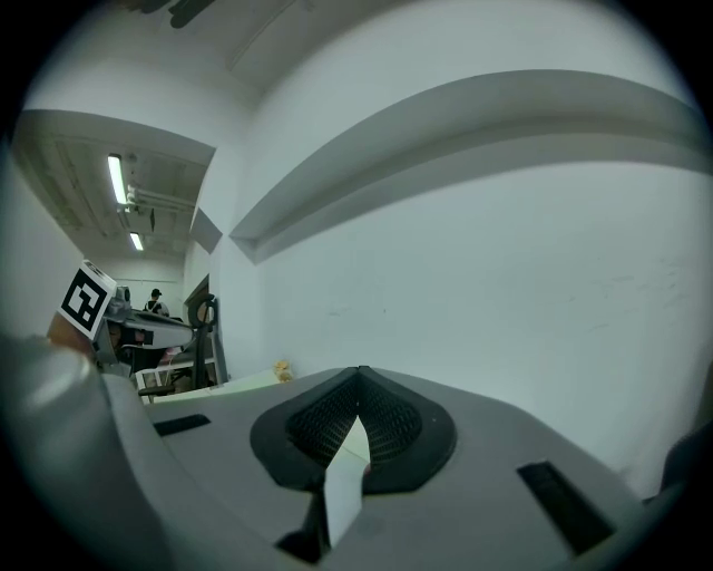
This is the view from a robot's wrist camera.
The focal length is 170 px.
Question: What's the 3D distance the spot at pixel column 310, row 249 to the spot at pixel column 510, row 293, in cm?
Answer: 58.8cm

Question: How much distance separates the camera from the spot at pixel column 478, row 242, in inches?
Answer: 12.0in

